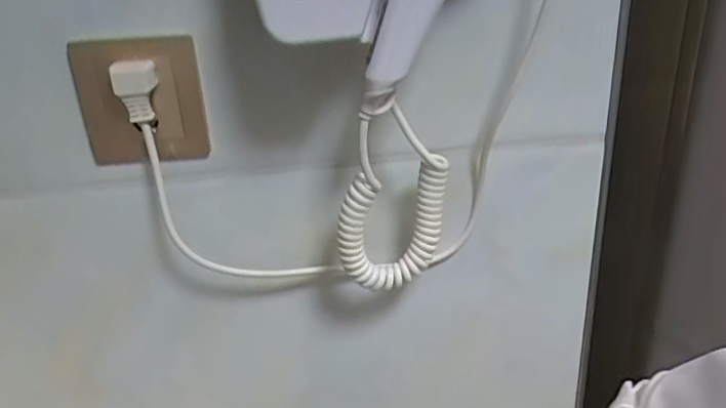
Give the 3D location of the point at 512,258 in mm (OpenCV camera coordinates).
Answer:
(136, 50, 548)

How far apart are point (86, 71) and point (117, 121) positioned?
0.040 metres

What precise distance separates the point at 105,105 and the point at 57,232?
0.385 feet

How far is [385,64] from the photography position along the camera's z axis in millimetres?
490

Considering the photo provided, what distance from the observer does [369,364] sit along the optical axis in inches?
22.21

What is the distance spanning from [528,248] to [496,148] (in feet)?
0.414

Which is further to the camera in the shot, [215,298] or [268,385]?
[268,385]

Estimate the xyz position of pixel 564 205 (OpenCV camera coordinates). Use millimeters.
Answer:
(178, 1, 533)

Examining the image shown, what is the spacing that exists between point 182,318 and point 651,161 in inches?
19.03

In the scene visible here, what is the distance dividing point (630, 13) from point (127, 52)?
1.220 ft

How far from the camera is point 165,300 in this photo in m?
0.524

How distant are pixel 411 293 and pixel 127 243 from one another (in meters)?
0.241

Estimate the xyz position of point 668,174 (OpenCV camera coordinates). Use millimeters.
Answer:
(330, -32, 651)

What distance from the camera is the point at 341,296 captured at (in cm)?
51.9

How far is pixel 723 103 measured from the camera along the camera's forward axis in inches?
25.10

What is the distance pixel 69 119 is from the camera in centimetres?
43.9

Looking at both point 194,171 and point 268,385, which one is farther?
point 268,385

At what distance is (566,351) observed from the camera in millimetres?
600

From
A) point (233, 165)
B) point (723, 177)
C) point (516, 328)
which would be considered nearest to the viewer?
point (233, 165)

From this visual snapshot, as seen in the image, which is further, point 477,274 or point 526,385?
point 526,385

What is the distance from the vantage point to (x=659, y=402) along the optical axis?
34.8 centimetres

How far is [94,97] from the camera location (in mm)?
435

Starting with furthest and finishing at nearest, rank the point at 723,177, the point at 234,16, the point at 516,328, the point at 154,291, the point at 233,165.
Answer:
the point at 723,177, the point at 516,328, the point at 154,291, the point at 233,165, the point at 234,16
